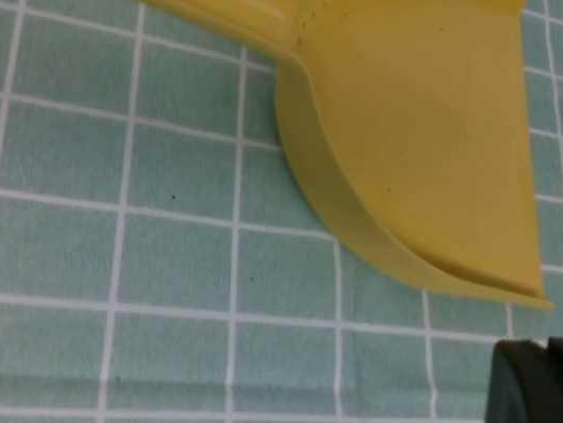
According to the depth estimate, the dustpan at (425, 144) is 34.4 cm from the camera.
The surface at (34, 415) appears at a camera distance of 24.4 cm.
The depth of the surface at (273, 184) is 31.2 cm.
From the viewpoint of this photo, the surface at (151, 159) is 29.4 cm away.
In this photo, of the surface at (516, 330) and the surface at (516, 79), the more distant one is the surface at (516, 79).
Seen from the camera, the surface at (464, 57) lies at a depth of 37.6 cm.
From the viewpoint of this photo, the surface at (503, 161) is 35.9 cm away.
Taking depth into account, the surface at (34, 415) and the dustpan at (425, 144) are 23.0 cm apart.
